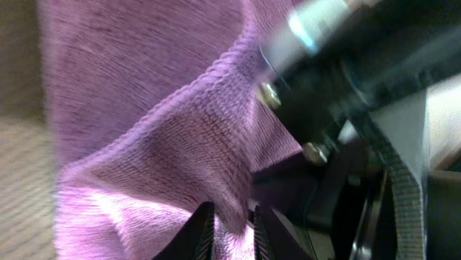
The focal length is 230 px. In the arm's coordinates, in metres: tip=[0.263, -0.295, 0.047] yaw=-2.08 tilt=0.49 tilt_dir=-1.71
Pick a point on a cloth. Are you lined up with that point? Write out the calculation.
Cloth: pixel (168, 133)
Where the gripper would land: (195, 169)
Gap right in the picture ≈ -0.013 m
Gap up in the picture ≈ 0.023 m
Picture right, in the arm's axes = (cos(yaw), sin(yaw)) = (cos(-2.08), sin(-2.08)) = (-0.487, -0.873)
Picture up, in the arm's axes = (-sin(yaw), cos(yaw)) = (0.873, -0.487)
Move = gap right × picture right + gap up × picture up = -0.013 × (-0.487, -0.873) + 0.023 × (0.873, -0.487) = (0.026, 0.000) m
Target = tip + move = (0.263, -0.295) + (0.026, 0.000) = (0.289, -0.295) m
Distance to move = √(0.026² + 0.000²) = 0.026 m
Lined up (within 0.02 m)? 0.026 ≥ 0.02, so no
